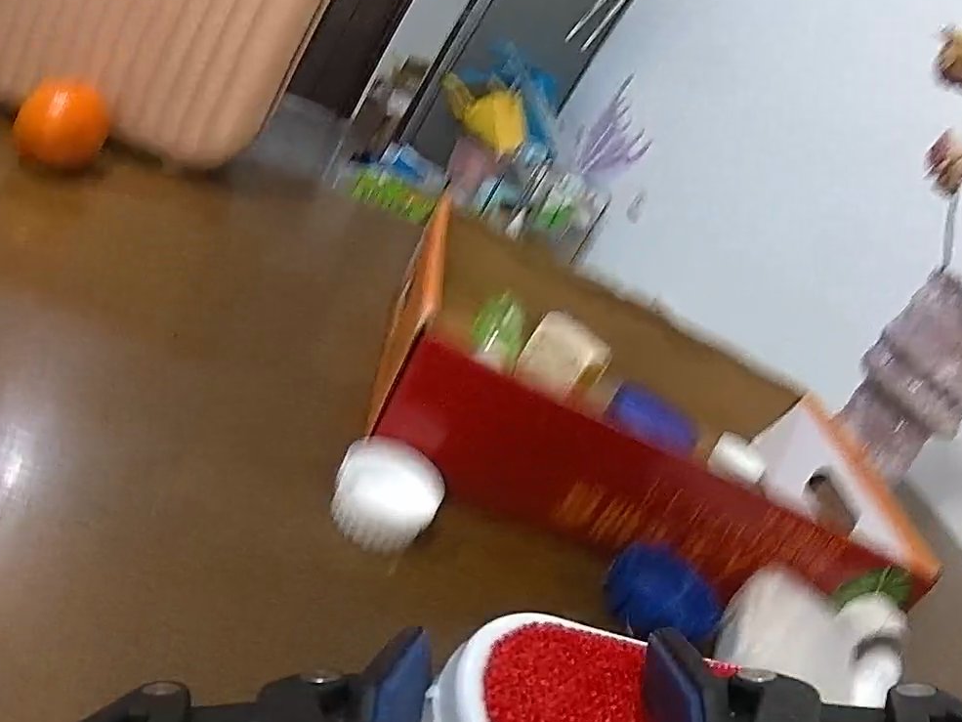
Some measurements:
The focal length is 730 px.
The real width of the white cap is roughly 41 millimeters.
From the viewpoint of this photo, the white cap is 271 millimeters away.
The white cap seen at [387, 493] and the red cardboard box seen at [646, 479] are 114 millimeters apart.
